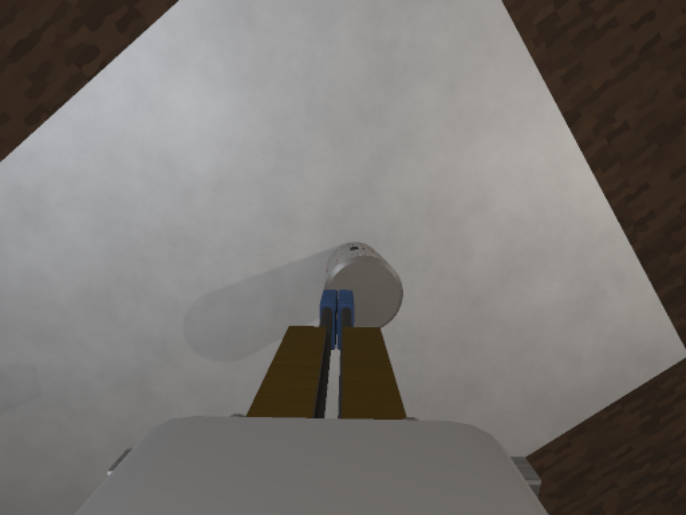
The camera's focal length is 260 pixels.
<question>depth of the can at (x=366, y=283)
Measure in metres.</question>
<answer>Approximately 0.234 m.</answer>
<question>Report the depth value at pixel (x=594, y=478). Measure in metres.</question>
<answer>I'd say 1.595 m.</answer>
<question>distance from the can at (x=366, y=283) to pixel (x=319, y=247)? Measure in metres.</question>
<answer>I'd say 0.121 m.</answer>
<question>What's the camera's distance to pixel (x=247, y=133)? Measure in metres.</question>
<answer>Approximately 0.309 m.</answer>
